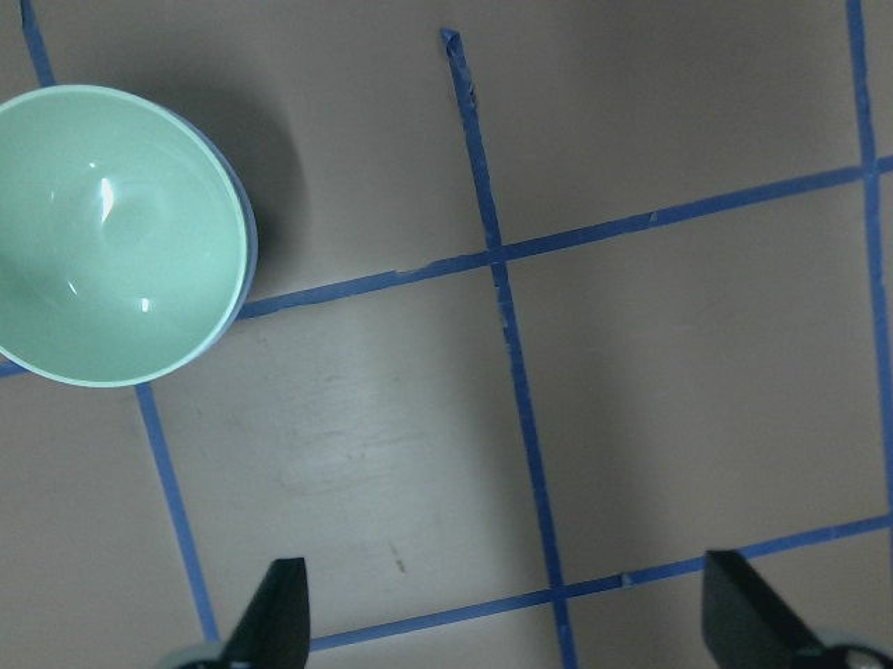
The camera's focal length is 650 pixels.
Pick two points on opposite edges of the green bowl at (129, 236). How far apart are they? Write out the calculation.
True span ≈ 14.7 cm
Edges: (128, 94), (128, 383)
Span in pixels = 383 − 94 = 289 px
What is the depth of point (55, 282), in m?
0.376
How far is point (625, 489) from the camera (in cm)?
43.9
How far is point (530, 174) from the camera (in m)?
0.401
